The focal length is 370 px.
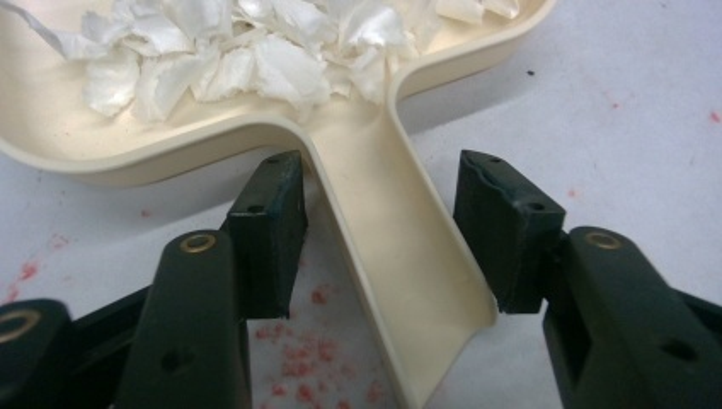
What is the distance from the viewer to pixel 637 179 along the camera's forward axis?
0.116 metres

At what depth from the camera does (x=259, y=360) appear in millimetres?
95

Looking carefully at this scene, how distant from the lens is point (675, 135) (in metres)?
0.121

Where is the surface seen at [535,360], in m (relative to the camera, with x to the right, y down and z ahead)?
(0.047, 0.042, 0.099)

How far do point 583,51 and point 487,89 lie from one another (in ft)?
0.131

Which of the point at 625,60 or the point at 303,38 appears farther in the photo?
the point at 625,60

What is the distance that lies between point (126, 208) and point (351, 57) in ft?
0.259

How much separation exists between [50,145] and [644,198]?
182mm

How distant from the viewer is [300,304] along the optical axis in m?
0.100

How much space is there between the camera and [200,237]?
0.072 meters

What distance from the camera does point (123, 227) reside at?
0.103 metres

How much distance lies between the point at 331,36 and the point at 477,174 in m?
0.060

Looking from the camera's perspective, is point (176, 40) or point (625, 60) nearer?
point (176, 40)

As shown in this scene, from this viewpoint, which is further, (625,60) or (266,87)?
(625,60)

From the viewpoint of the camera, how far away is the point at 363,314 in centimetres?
10.0

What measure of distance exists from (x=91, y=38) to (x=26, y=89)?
3.1 cm

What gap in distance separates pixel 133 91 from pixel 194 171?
33mm

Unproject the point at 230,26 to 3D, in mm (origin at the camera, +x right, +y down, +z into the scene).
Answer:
(-37, -51, 106)

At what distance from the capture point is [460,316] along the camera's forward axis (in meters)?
0.101

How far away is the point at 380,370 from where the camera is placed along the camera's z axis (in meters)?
0.096

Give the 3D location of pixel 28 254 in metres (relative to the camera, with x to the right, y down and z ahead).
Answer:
(-0.091, 0.014, 0.100)
